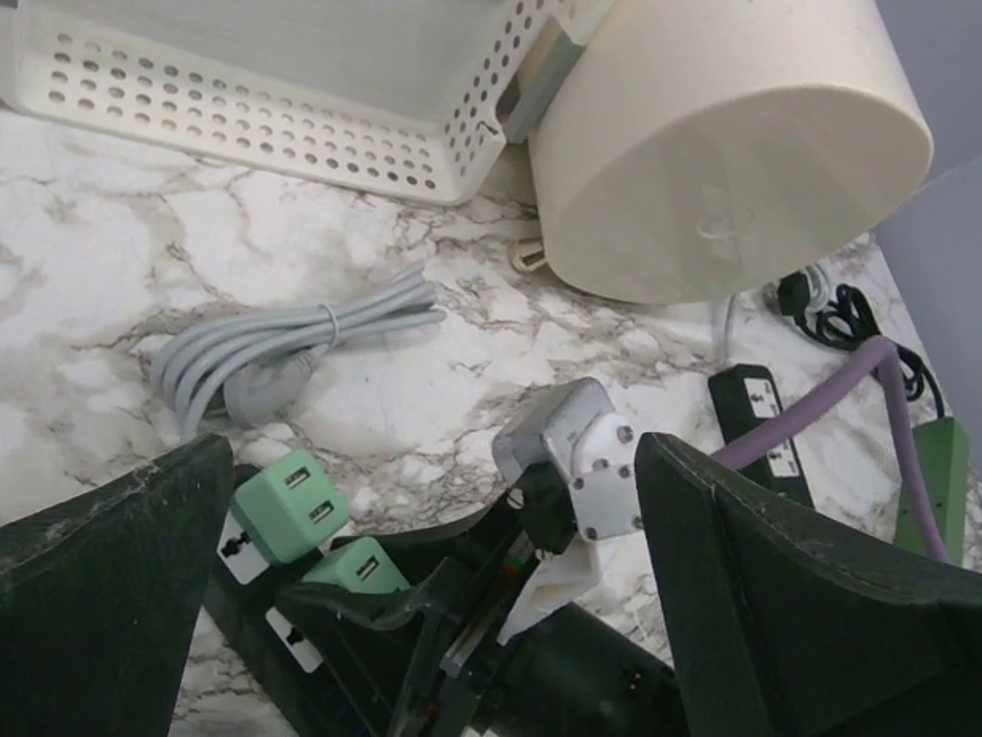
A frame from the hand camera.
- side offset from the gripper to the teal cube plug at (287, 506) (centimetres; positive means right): -7.0
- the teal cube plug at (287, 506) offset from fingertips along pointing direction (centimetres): 6.0
